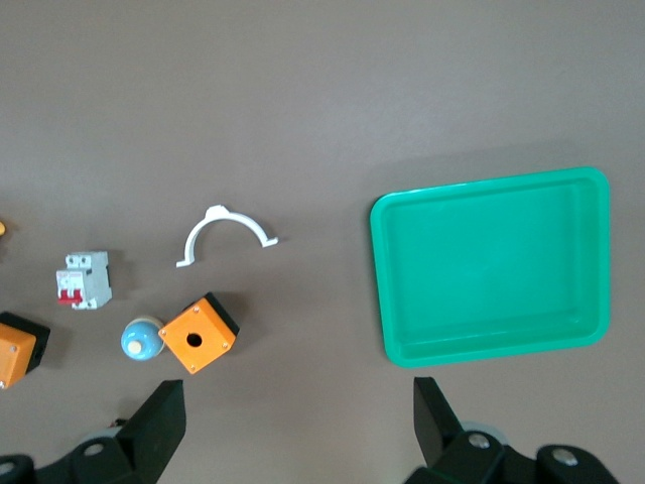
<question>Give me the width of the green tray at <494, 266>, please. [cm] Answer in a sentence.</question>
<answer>The green tray at <494, 266> has a width of 33.0 cm.</answer>
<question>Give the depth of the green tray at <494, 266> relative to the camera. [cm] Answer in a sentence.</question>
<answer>The green tray at <494, 266> appears at a camera distance of 58.1 cm.</answer>
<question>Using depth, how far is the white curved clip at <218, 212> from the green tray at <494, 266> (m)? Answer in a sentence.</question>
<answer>A string stretched from the white curved clip at <218, 212> to the green tray at <494, 266> would measure 0.413 m.</answer>
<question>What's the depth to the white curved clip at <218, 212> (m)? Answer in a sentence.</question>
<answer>The depth of the white curved clip at <218, 212> is 0.554 m.</answer>
